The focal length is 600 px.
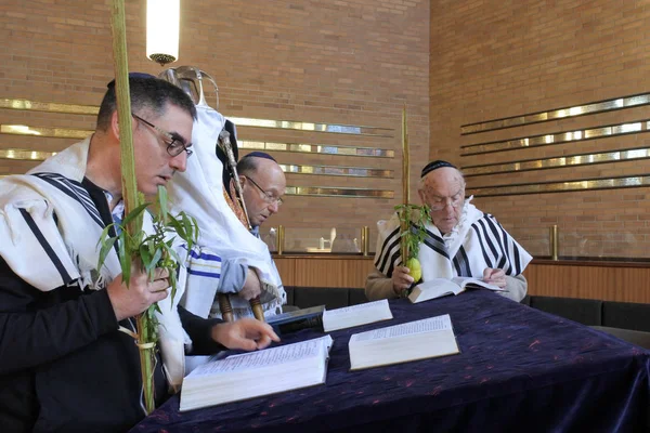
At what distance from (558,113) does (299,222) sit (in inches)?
157

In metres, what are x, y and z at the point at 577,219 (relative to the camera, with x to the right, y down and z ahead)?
(3.39, 0.04, 8.05)

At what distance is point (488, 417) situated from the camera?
46.3 inches

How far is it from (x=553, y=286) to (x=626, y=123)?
3.02 metres

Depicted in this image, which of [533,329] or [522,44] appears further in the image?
[522,44]

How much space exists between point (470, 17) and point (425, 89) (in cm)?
130

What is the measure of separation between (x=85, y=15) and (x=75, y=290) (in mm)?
7879

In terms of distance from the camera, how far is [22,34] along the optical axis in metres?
7.89

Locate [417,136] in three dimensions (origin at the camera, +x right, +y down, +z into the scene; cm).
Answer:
(152, -131, 988)

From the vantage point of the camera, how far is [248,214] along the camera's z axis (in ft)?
9.45

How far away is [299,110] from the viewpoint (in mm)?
9188

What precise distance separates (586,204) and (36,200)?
7827 millimetres

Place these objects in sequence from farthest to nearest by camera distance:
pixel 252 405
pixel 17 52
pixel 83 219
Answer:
pixel 17 52 > pixel 83 219 > pixel 252 405

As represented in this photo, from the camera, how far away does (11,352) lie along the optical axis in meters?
1.22

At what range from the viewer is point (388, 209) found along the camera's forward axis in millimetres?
9508

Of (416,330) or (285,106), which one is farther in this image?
(285,106)

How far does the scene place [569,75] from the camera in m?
8.25

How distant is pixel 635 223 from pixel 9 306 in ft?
25.3

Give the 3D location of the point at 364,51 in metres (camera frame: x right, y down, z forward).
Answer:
(0.63, -2.63, 9.55)

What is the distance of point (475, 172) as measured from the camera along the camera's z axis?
926cm

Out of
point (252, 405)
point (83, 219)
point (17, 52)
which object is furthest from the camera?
point (17, 52)

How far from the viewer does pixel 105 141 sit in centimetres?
158

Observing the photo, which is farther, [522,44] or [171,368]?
[522,44]
